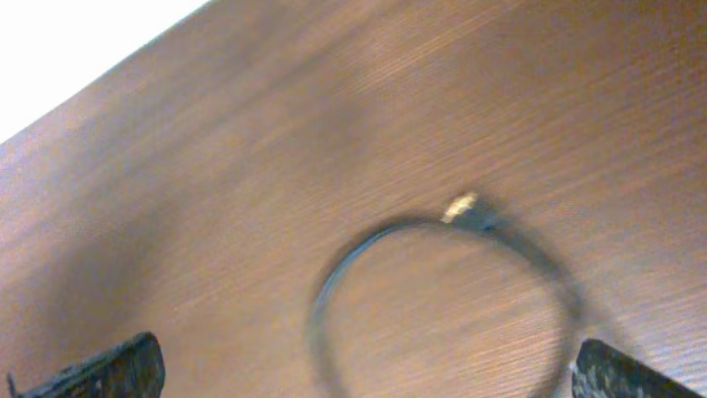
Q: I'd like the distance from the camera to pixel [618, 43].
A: 0.264 meters
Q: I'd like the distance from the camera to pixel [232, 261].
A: 0.339 meters
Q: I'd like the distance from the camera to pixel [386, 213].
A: 0.301 meters
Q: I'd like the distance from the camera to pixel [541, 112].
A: 0.274 meters
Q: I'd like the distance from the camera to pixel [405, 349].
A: 0.285 meters
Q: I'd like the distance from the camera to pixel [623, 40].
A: 0.263 meters
